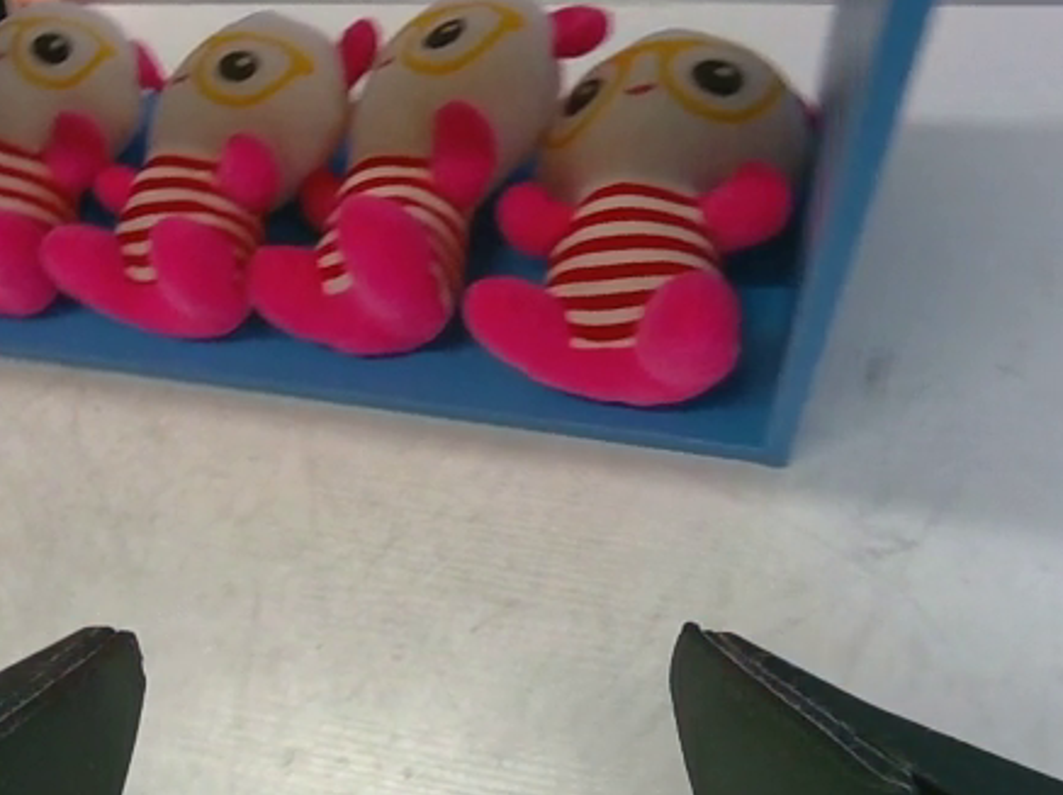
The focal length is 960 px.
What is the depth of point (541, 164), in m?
0.448
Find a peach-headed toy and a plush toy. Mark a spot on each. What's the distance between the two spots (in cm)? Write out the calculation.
Peach-headed toy: at (251, 110), depth ≈ 45.7 cm
Plush toy: at (679, 147), depth ≈ 39.9 cm
Difference in the image plane ≈ 19.3 cm
Depth difference = 45.7 - 39.9 = 5.8 cm
Straight-line distance = √(difference in the image plane² + depth difference²) = √(19.3² + 5.8²) = 20.2 cm
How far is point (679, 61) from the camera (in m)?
0.414
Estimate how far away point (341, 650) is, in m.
0.430
